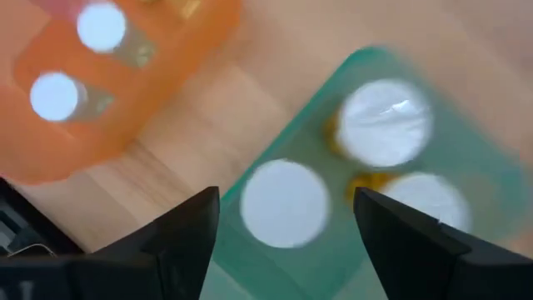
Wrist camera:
Q: Does the hand's line of travel pass the white cap at pixel (286,196) at a distance of 30 mm or less?
a. Yes
b. No
A: a
Q: Does the hand's line of travel pass the teal tray at pixel (310,272) at a distance of 50 mm or less?
a. Yes
b. No
A: b
Q: How much reach is still needed along the approach axis to get level with the white cap at pixel (286,196) in mm?
A: 21 mm
Q: What's the range from the camera to the teal tray at pixel (310,272)?
a. 295 mm
b. 204 mm
A: b
